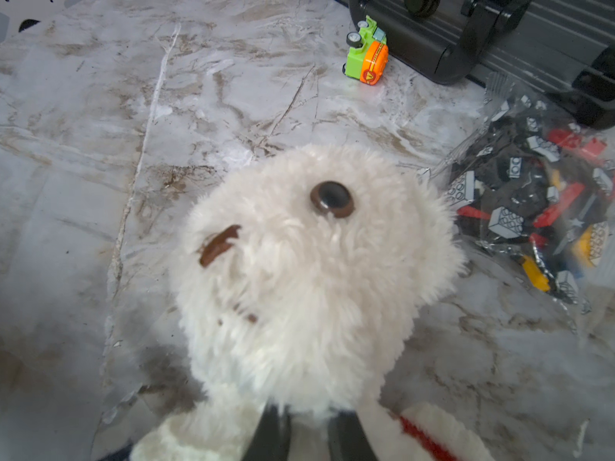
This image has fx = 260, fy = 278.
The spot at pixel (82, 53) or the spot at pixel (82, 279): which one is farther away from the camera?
The spot at pixel (82, 53)
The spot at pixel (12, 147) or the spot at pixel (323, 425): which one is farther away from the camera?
The spot at pixel (12, 147)
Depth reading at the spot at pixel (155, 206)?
About 203 mm
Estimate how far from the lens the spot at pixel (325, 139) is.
About 216 mm
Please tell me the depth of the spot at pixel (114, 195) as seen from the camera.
About 210 mm
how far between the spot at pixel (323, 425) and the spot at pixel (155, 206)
About 193 mm
